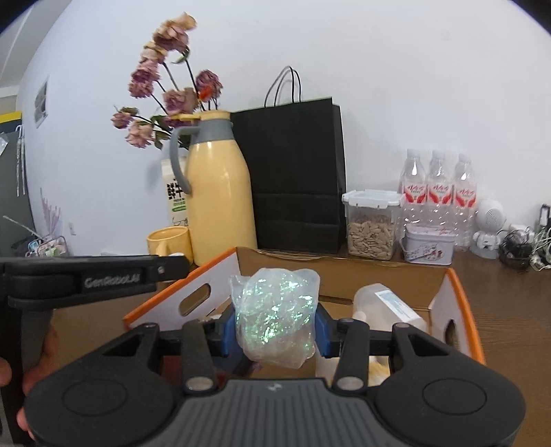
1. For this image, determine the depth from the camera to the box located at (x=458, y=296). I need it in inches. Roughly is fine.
9
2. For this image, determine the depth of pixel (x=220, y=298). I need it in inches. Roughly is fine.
15
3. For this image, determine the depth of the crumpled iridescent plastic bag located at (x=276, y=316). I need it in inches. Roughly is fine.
5
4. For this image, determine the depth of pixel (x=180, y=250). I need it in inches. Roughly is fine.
19
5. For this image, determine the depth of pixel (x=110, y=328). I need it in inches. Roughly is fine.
13
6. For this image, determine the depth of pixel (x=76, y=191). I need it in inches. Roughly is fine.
43
